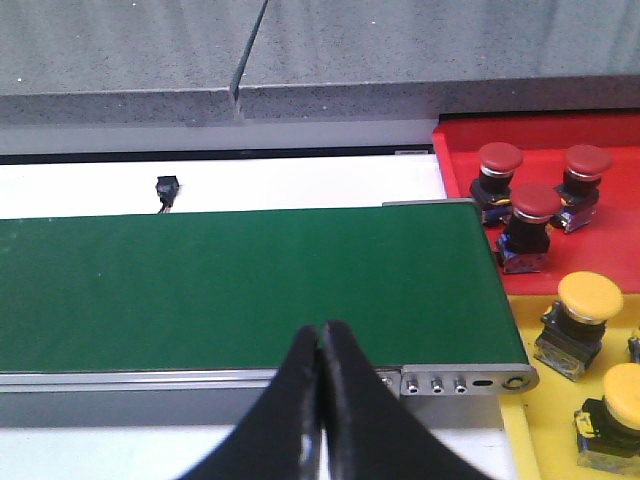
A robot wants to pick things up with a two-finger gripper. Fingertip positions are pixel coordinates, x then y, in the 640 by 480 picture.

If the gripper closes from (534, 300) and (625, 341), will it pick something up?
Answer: Yes

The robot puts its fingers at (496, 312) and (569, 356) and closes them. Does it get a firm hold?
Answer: No

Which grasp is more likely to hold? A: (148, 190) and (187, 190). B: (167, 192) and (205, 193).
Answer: A

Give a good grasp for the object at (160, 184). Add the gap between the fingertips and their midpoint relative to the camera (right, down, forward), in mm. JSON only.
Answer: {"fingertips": [[141, 191], [193, 190]], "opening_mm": 58, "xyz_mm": [-166, -42, 547]}

